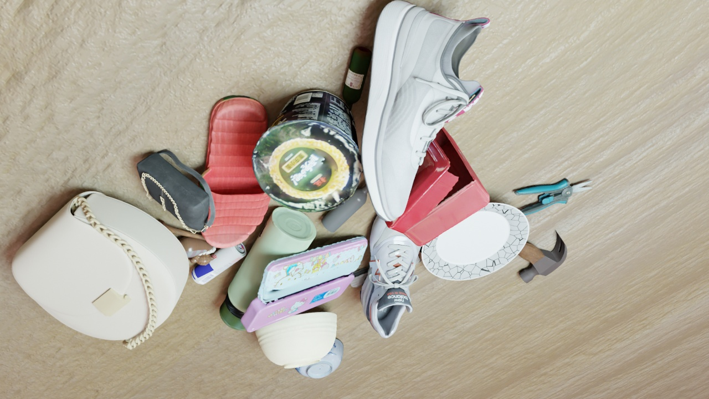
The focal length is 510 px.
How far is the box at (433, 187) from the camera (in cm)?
71.2
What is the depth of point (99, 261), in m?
0.683
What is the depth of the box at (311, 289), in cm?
82.4
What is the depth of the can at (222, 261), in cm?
82.0
